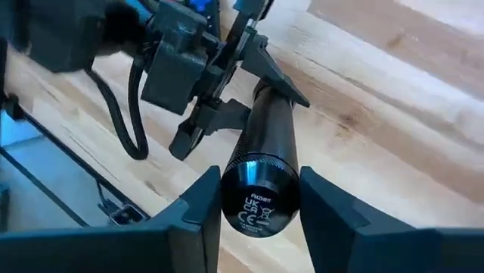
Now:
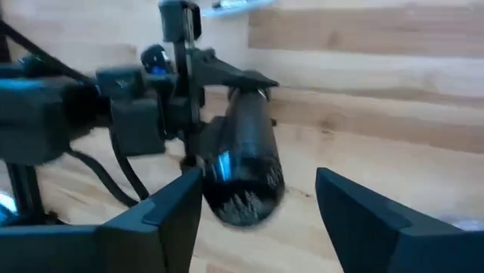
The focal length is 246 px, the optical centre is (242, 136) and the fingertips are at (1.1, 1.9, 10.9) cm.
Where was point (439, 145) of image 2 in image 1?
[438, 180]
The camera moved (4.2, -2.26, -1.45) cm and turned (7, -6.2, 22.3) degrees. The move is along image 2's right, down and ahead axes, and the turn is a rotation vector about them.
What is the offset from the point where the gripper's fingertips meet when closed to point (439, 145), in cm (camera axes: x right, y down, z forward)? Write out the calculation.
In image 1: (438, 180)
Lens distortion: small
Without the rotation = (438, 180) rotated by (-7, 6.2, -22.3) degrees = (496, 124)
Shift in x = 496 - 439 = 57 px
Pixels from centre = 496 - 242 = 254 px
Depth = (focal length · move right - pixels from centre · move ahead) / shift = (246 · 4.2 - 254 · (-1.45)) / 57 = (1033.2 - (-368.3)) / 57 = 1401.5 / 57 = 24.6 cm
Right of the camera ≈ 20.0 cm
Down from the camera ≈ 1.0 cm
From the fingertips = (right, down, depth) - fingertips = (20.0, 1.0, 24.6) - (1.1, 1.9, 10.9) = (18.9, -0.9, 13.7) cm
Is that point where the fingertips would close? no
